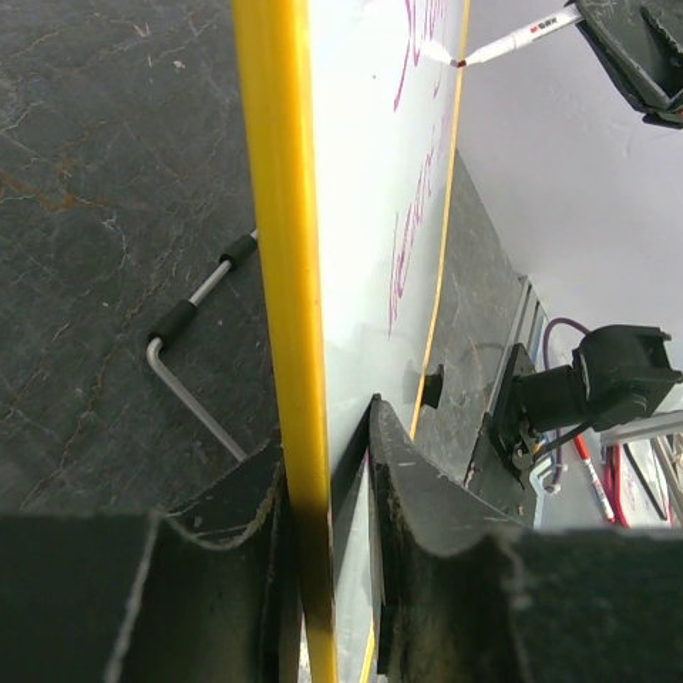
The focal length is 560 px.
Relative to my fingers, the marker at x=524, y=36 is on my right.
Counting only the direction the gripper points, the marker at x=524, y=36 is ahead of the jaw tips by 25 centimetres.
